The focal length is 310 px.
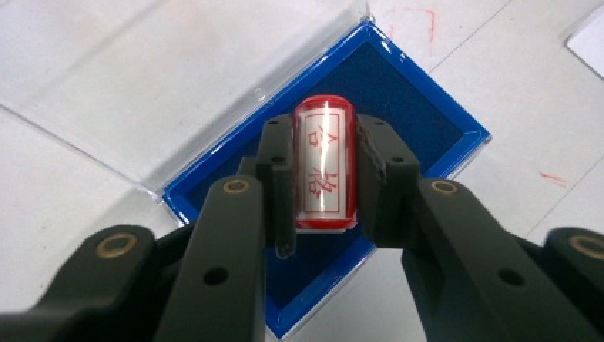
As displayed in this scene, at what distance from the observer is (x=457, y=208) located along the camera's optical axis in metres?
0.072

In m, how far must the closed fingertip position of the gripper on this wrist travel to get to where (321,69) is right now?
0.062

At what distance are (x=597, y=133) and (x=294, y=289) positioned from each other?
0.573 feet

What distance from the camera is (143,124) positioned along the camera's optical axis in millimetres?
162

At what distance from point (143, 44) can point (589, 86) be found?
244mm

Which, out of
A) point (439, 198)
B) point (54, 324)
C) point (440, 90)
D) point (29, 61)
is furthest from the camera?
point (29, 61)

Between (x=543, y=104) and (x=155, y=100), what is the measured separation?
0.206 m

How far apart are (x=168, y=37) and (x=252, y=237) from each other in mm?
153

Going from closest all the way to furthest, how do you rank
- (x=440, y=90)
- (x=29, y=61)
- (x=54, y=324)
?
(x=54, y=324), (x=440, y=90), (x=29, y=61)

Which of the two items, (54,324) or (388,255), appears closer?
(54,324)

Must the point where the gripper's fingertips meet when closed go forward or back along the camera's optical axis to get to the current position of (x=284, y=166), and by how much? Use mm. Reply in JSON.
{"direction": "back", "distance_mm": 22}

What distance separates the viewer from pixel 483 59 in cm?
16.8

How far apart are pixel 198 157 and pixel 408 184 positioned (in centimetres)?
9.6

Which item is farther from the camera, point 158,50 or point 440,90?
point 158,50

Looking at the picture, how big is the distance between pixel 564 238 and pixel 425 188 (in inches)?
1.16

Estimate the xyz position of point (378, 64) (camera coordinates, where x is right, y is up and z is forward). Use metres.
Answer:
(0.038, 0.053, 0.152)

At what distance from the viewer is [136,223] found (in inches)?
6.01

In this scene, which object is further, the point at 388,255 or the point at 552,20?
the point at 552,20

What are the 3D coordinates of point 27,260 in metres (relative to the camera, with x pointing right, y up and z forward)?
(-0.134, -0.043, 0.150)

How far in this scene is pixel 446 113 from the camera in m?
0.147

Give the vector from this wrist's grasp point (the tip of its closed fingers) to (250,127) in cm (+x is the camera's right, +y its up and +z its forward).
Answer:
(-2.9, 1.6, 3.7)

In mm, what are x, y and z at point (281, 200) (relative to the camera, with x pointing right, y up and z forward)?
(-6, -8, 86)

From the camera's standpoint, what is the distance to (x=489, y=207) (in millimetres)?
154

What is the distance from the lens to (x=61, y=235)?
15.2 cm

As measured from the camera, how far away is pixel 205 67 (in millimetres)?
168

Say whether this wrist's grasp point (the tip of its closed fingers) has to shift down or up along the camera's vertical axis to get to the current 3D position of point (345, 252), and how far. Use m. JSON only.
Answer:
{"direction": "down", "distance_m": 0.040}

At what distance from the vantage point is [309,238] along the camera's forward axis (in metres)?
0.137
